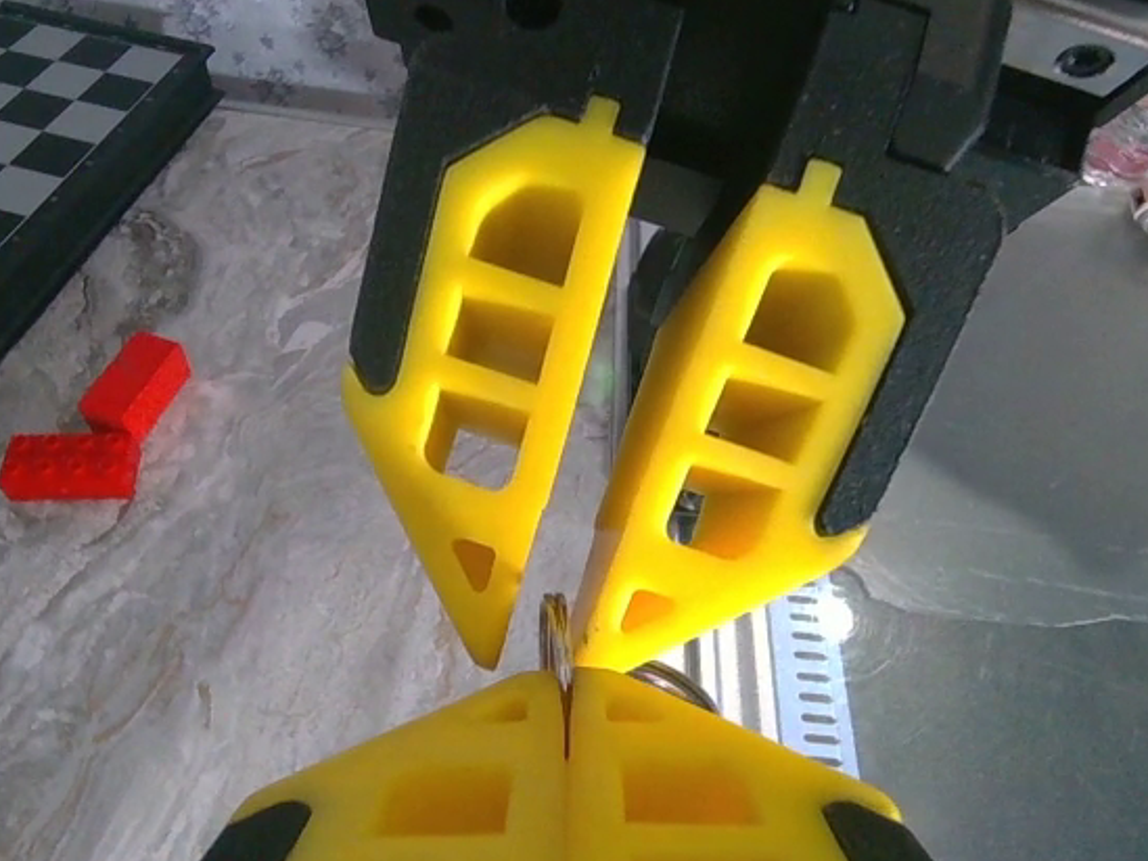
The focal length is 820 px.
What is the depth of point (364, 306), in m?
0.09
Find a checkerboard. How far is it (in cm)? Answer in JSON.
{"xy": [19, 141], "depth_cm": 55.4}
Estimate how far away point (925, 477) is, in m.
0.53
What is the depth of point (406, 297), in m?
0.09
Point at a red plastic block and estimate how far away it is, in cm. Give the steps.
Pixel: (130, 396)
Endpoints: (106, 429), (169, 340)
Span in pixels = sqrt((169 - 106)^2 + (429 - 340)^2) = 109 px
Physical span ≈ 6.2 cm
Depth = focal length * physical span / span in pixels = 820 * 6.2 / 109 = 46.6 cm
